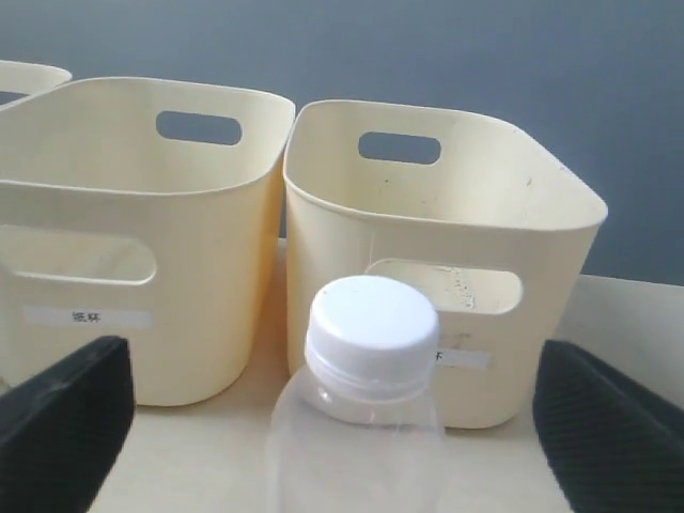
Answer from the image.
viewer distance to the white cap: 14.8 centimetres
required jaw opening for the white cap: 3.7 centimetres
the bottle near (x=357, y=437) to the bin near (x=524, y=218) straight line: 27.1 centimetres
